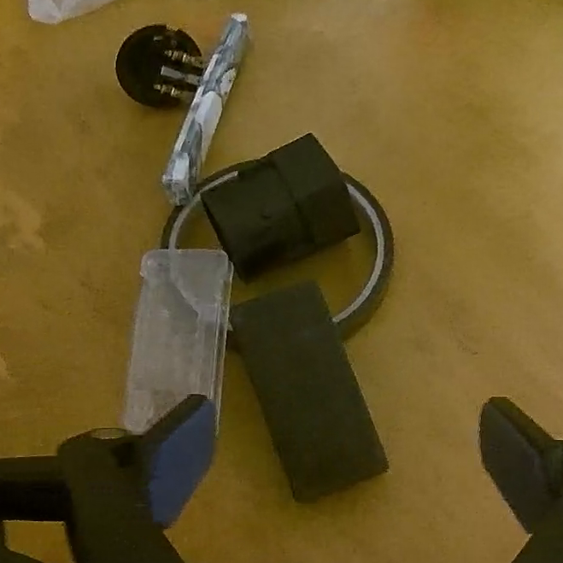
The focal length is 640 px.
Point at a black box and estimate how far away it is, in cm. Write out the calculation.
Pixel: (282, 204)
Opposite edges: (216, 234), (349, 177)
Apparent size = √((349 - 216)² + (234 - 177)²) = 145 px
Actual size ≈ 4.9 cm
Distance from the camera = focal length · actual size / apparent size = 640 · 4.9 / 145 = 21.6 cm
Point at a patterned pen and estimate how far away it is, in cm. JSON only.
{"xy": [207, 106], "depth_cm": 26.4}
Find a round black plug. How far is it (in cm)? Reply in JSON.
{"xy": [151, 65], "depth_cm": 27.8}
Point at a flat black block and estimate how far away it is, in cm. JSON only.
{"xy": [312, 388], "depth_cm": 19.9}
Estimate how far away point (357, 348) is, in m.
0.231
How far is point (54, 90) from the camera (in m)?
0.301
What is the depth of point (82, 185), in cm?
26.9
